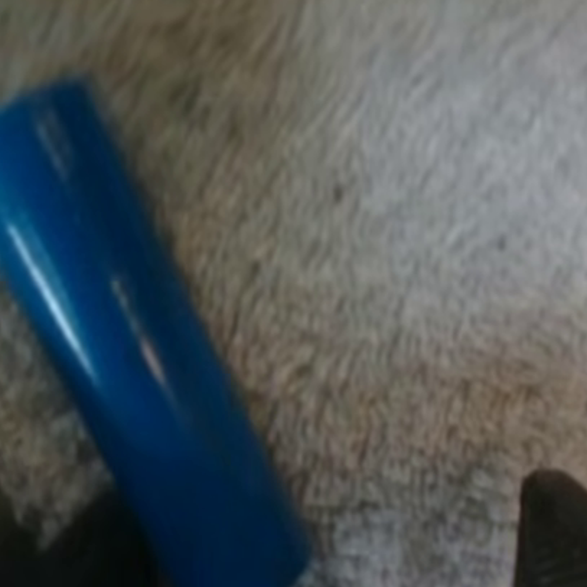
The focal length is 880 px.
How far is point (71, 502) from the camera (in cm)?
10.3
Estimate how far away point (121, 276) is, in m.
0.091
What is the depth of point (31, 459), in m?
0.101
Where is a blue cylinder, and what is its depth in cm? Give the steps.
Position in the image: (35, 168)
Edge pixels: (66, 386), (200, 322)
Apparent size = sqrt((200 - 66)^2 + (386 - 322)^2) = 148 px
Actual size ≈ 1.6 cm
Depth = focal length * actual size / apparent size = 880 * 1.6 / 148 = 9.5 cm
